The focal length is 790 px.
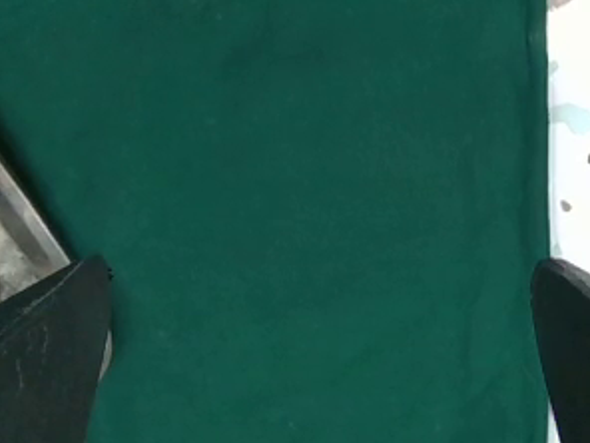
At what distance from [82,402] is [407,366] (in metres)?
0.19

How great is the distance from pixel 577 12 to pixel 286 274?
135 millimetres

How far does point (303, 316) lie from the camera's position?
0.30 meters

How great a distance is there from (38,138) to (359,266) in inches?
4.76

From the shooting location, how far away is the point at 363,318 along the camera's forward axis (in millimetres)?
297

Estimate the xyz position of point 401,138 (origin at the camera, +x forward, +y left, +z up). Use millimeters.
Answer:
(263, -36, 28)

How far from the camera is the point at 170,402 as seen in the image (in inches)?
12.66

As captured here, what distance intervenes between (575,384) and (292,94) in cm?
15.7

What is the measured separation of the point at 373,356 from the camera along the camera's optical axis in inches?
12.00

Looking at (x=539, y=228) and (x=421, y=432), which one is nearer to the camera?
(x=539, y=228)

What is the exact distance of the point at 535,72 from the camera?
0.825ft

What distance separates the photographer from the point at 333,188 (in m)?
0.27

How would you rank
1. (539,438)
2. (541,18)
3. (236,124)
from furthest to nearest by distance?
(539,438) → (236,124) → (541,18)

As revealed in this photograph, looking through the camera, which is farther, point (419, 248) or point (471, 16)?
point (419, 248)

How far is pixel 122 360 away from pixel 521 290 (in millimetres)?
156

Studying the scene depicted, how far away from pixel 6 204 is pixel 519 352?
0.20 m

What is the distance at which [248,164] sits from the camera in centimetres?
27.1

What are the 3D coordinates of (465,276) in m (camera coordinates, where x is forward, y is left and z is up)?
(0.287, -0.063, -0.020)

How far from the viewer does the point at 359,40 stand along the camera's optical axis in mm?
249

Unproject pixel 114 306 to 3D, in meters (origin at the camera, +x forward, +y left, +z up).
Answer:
(0.301, 0.068, -0.032)

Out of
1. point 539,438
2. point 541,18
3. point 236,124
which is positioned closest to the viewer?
point 541,18

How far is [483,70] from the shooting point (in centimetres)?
25.2

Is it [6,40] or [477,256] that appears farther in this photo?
[477,256]
